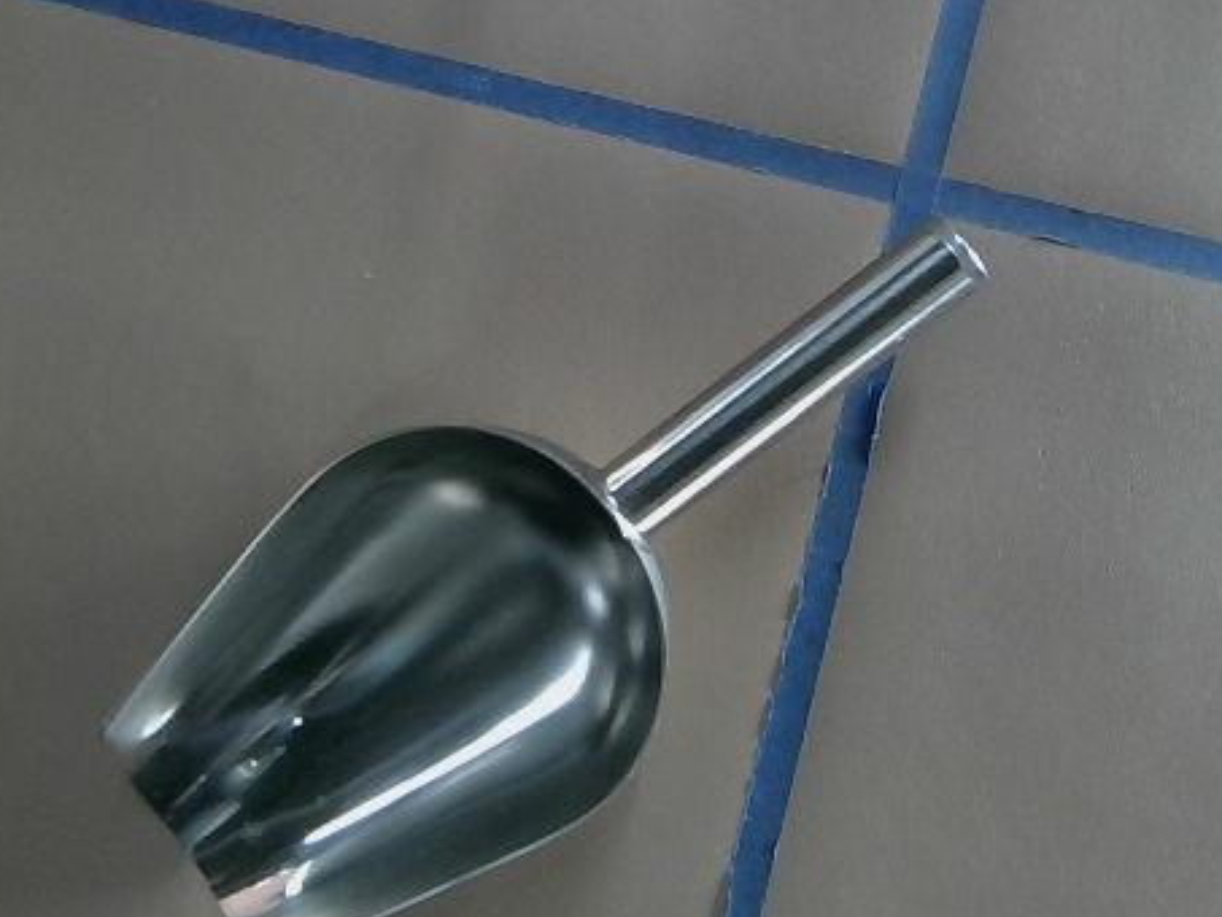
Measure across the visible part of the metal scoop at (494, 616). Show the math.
Actual span ~ 20.6 cm
Edge pixels: (172, 831), (890, 352)
Span in the image = sqrt((890 - 172)**2 + (831 - 352)**2) = 863 px
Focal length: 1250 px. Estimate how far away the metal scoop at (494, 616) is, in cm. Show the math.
Depth = focal length * actual span / span in the image = 1250 * 20.6 / 863 = 29.8 cm
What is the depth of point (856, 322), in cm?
26.6
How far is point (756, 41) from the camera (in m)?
0.328
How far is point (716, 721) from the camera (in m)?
0.313
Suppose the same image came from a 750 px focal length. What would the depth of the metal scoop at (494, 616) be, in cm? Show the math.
Depth = focal length * actual span / span in the image = 750 * 20.6 / 863 = 17.9 cm
